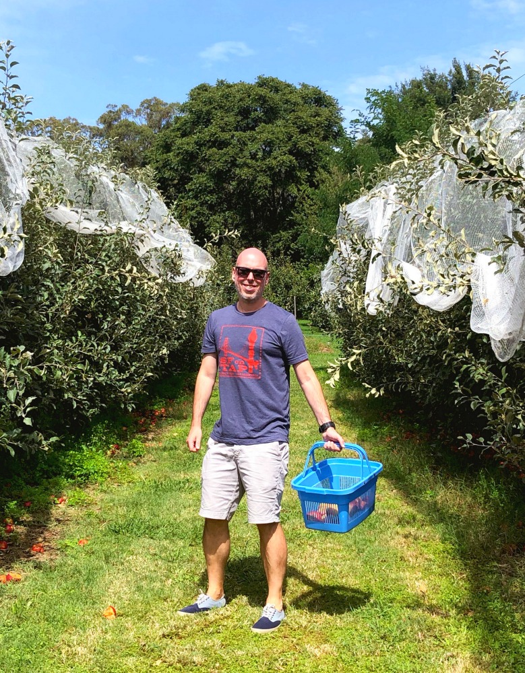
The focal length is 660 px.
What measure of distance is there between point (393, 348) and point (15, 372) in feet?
12.4

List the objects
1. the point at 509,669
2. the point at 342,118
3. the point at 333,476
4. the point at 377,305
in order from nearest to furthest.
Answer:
the point at 509,669
the point at 333,476
the point at 377,305
the point at 342,118

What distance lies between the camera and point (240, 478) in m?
3.54

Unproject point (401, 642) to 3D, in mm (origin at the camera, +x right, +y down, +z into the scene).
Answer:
(687, 1515, 3256)

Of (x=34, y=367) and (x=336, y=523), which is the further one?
(x=34, y=367)

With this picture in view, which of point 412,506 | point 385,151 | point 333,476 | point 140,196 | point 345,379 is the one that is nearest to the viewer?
point 333,476

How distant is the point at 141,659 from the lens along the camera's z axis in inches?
124

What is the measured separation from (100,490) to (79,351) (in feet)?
4.23

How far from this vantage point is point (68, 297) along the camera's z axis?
575cm

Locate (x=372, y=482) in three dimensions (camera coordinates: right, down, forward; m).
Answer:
(0.59, 0.79, 3.54)

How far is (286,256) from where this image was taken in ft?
99.0

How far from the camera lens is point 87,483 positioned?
606cm

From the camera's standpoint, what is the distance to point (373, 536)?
4.68 metres

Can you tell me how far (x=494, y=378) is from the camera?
4.27 m

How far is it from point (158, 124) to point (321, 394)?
1618 inches

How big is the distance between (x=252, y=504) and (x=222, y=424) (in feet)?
1.47

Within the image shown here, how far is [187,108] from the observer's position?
3123 cm

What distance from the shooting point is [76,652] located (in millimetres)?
3203

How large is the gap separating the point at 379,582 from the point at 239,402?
4.83 ft

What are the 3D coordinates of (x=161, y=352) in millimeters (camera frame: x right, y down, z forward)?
(-1236, 194, 8047)

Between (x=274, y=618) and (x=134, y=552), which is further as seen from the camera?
(x=134, y=552)

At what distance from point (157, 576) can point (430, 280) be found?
271cm

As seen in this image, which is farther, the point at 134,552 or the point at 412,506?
the point at 412,506
